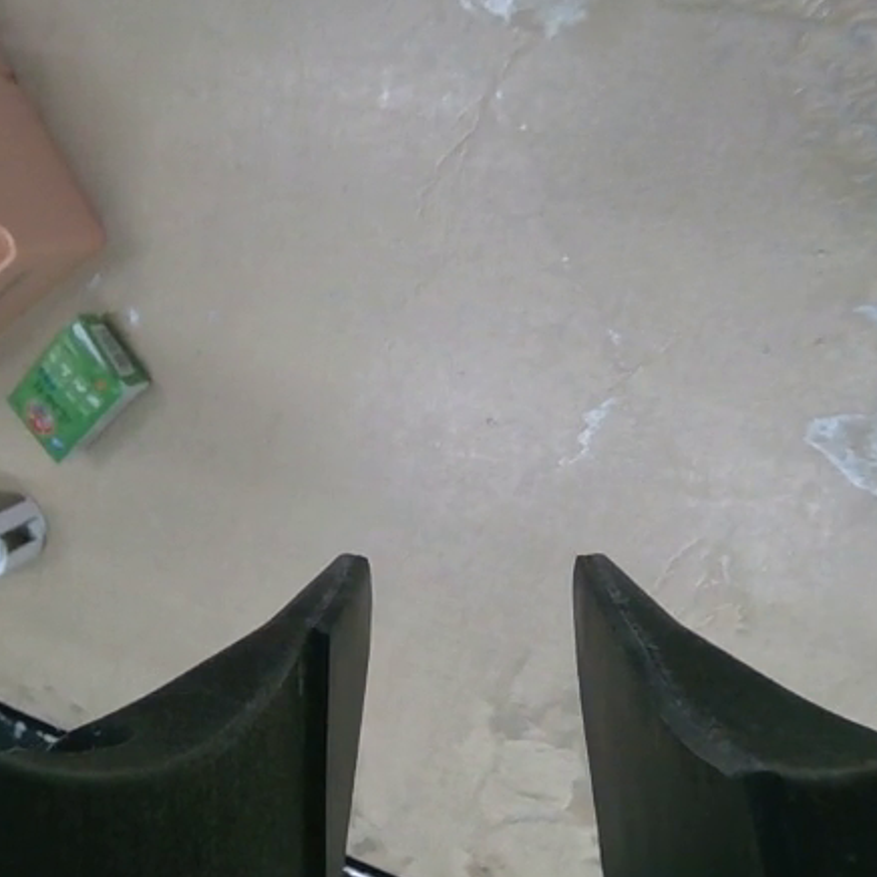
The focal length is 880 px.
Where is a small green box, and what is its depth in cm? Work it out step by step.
Position in the image: (83, 381)
Edges: (45, 353), (109, 420)
Apparent span = √((109 - 45)² + (420 - 353)²) = 93 px
Real span ≈ 3.5 cm
Distance from the camera = focal length · real span / apparent span = 880 · 3.5 / 93 = 33.1 cm
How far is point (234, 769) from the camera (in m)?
0.067
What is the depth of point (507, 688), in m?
0.336
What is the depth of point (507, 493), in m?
0.306
